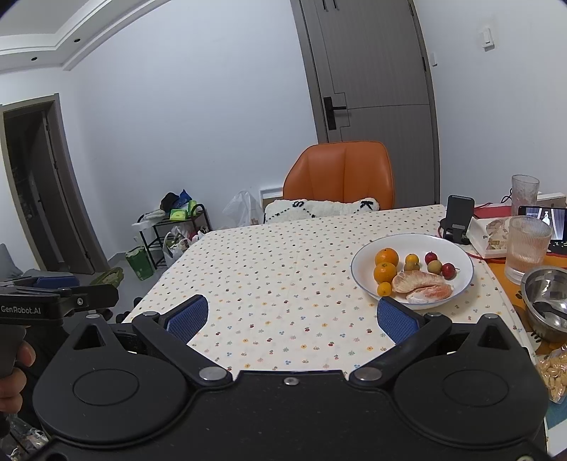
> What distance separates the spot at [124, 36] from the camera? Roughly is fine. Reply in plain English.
The z-distance from the camera to the spot at [124, 36] is 1.5 metres.
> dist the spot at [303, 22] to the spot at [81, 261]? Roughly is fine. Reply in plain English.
Measured in 3D, the distance from the spot at [303, 22] to the spot at [81, 261] is 3.2 metres.
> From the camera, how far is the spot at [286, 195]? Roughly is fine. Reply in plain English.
In camera coordinates, the spot at [286, 195] has a depth of 1.1 metres.
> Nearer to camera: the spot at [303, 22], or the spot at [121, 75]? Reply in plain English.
Out of the spot at [303, 22] and the spot at [121, 75], closest to the camera is the spot at [303, 22].
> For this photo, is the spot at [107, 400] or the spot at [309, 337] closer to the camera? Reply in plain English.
Of the spot at [107, 400] and the spot at [309, 337], the one in front from the camera's view is the spot at [107, 400].
